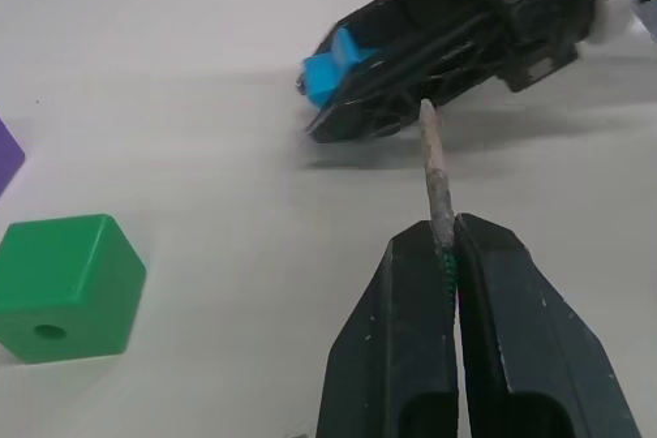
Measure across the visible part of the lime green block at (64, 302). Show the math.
Physical size ≈ 3.9 cm
Endpoints: (55, 219), (70, 357)
Apparent size = √((70 − 55)² + (357 − 219)²) = 139 px
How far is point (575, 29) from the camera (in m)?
0.167
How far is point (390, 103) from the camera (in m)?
0.176
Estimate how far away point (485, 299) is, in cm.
7.1
